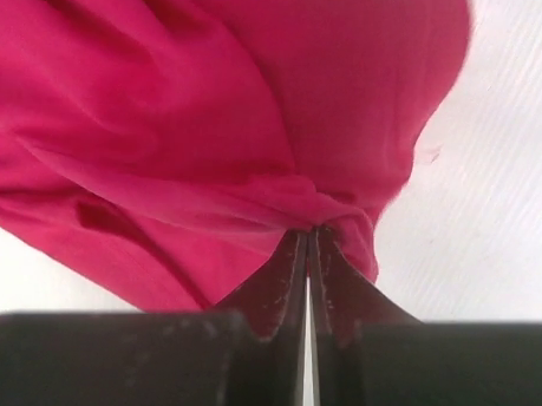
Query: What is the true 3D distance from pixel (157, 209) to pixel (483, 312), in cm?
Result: 18.8 centimeters
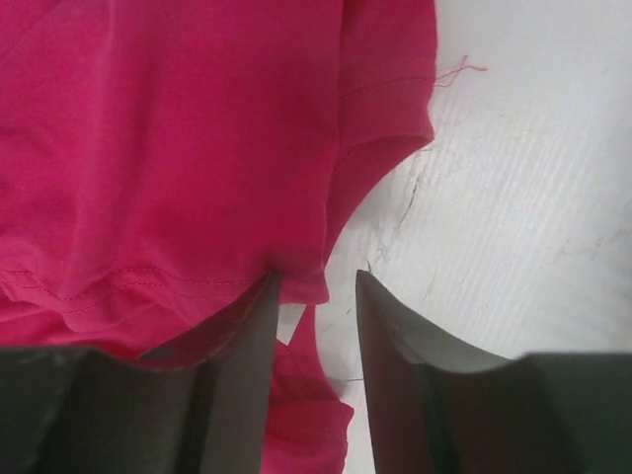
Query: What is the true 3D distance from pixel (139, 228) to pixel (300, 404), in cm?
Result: 12.2 centimeters
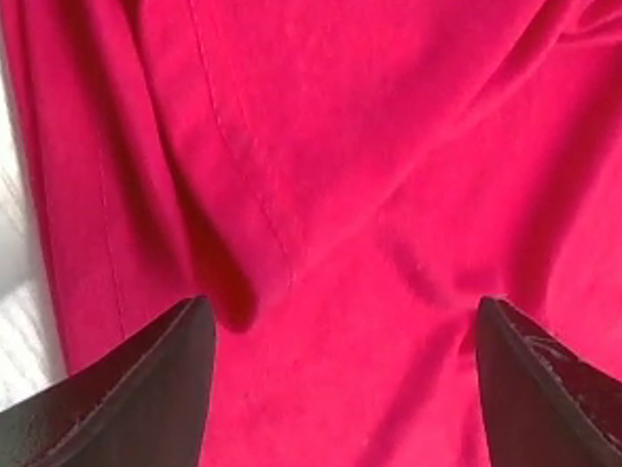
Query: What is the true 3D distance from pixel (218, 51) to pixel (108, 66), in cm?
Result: 2.6 centimeters
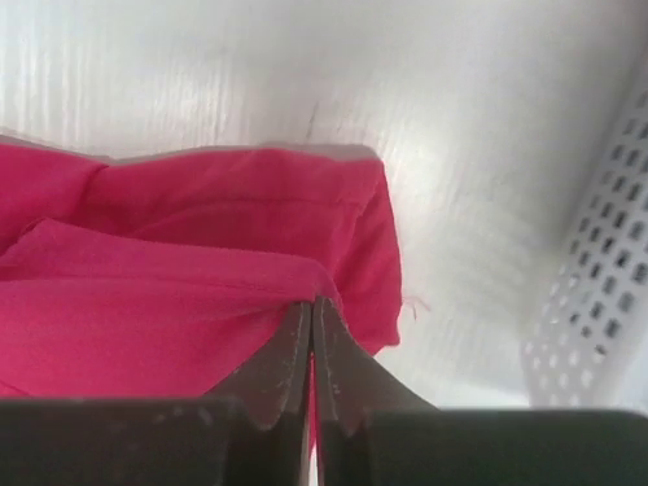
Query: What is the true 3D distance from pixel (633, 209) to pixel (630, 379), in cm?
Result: 6.2 centimeters
